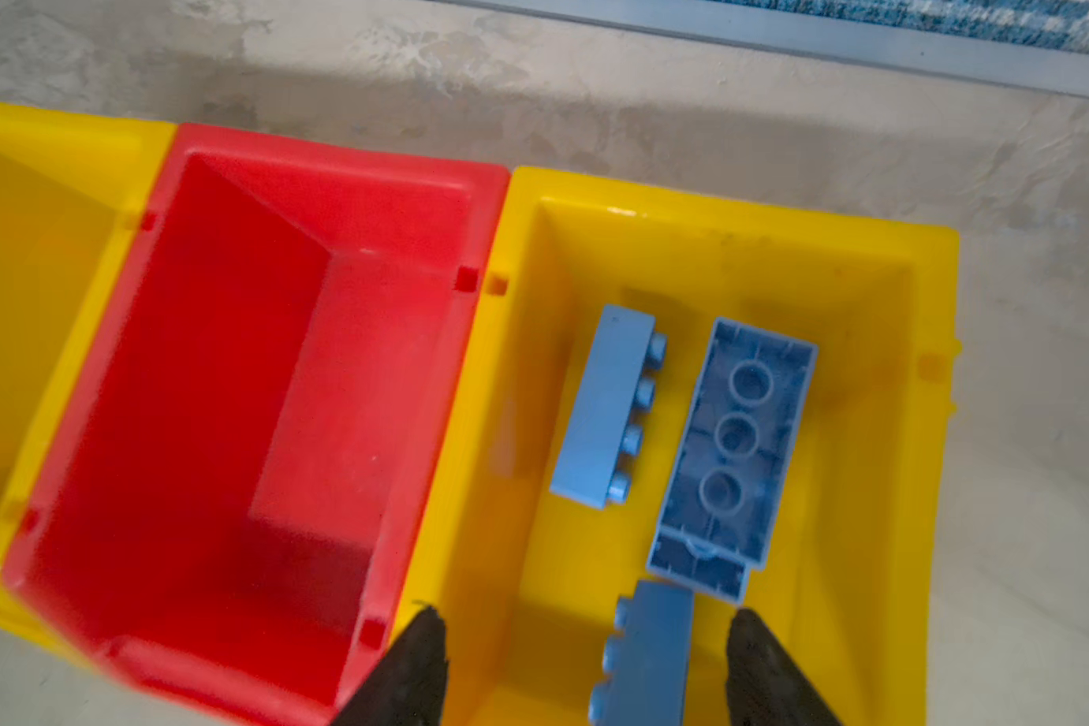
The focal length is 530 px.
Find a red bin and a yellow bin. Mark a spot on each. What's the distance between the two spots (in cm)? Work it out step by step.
Red bin: at (328, 164), depth ≈ 16.8 cm
Yellow bin: at (738, 215), depth ≈ 14.3 cm
Difference in the image plane ≈ 12.4 cm
Depth difference = 16.8 − 14.3 = 2.5 cm
Straight-line distance = √(difference in the image plane² + depth difference²) = √(12.4² + 2.5²) = 12.6 cm
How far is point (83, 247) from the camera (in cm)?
25.7
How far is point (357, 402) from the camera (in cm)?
23.2
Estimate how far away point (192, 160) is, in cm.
17.8
